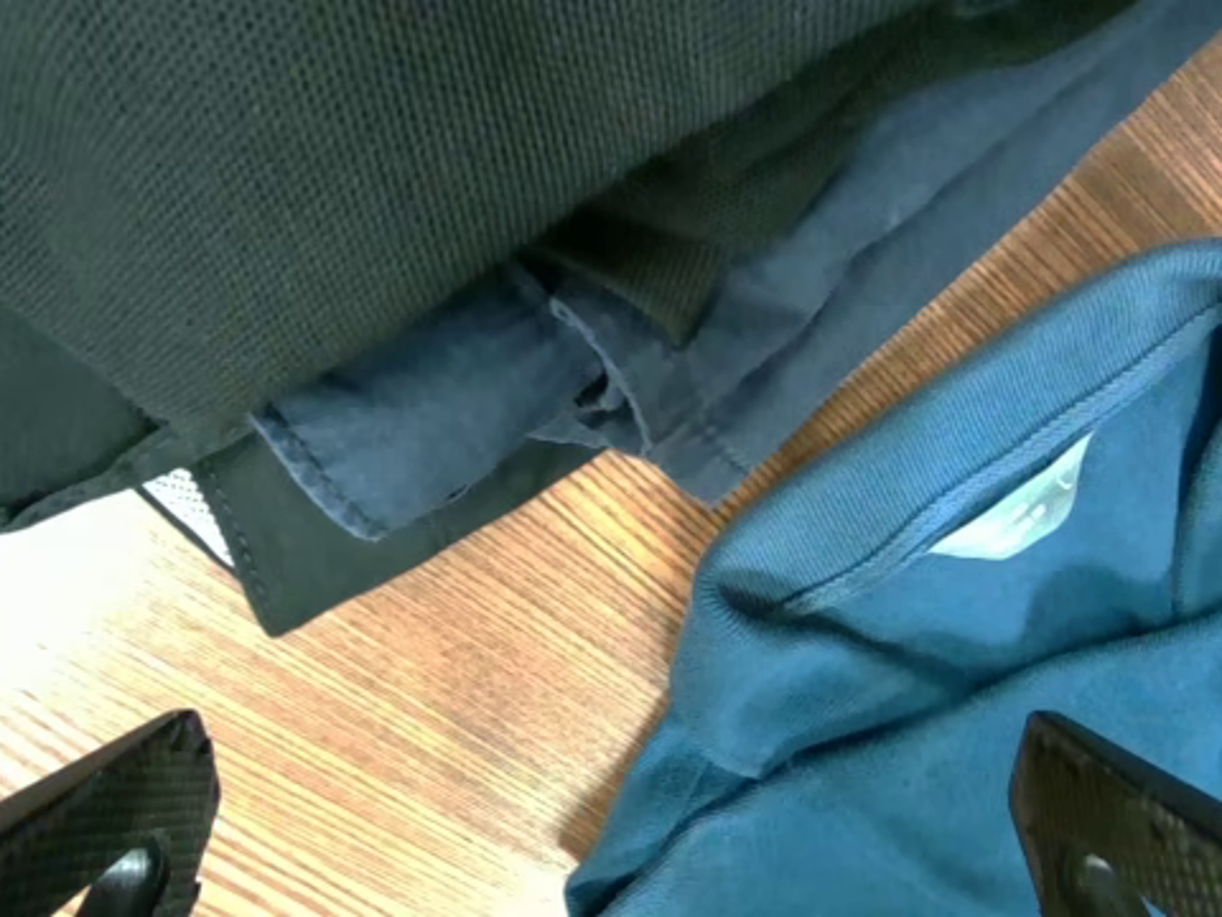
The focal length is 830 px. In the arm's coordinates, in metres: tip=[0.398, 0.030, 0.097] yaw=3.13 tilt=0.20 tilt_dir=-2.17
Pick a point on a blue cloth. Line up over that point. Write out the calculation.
Blue cloth: at (1210, 620)
Where the gripper would land: (565, 471)
Gap right in the picture ≈ 0.165 m
Gap up in the picture ≈ -0.039 m
Picture right, in the arm's axes = (cos(yaw), sin(yaw)) = (cos(3.13), sin(3.13)) = (-1.000, 0.012)
Picture up, in the arm's axes = (-sin(yaw), cos(yaw)) = (-0.012, -1.000)
Move = gap right · picture right + gap up · picture up = 0.165 · (-1.000, 0.012) + (-0.039) · (-0.012, -1.000) = (-0.165, 0.041) m
New position = tip + move = (0.398, 0.030) + (-0.165, 0.041) = (0.233, 0.071) m
Distance to move = √((-0.165)² + 0.041²) = 0.170 m
Already lined up (within 0.02 m)? 0.170 ≥ 0.02, so no
